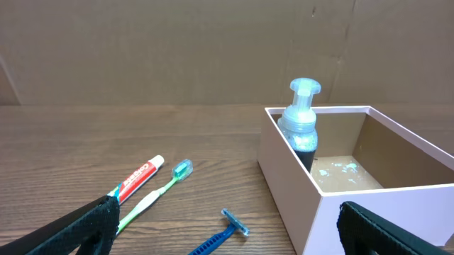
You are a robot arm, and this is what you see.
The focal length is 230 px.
To center the gripper on the small bottle, go left or right?
For alignment with the small bottle, the direction of travel is right.

How far apart are the jaw tips and the green toothbrush in inches?
The distance separating the green toothbrush from the fingertips is 10.5 in.

How far ahead of your fingertips is the small bottle, counting only the way the gripper faces in inches?
The forward distance from the fingertips along the gripper's pointing direction to the small bottle is 7.2 in.

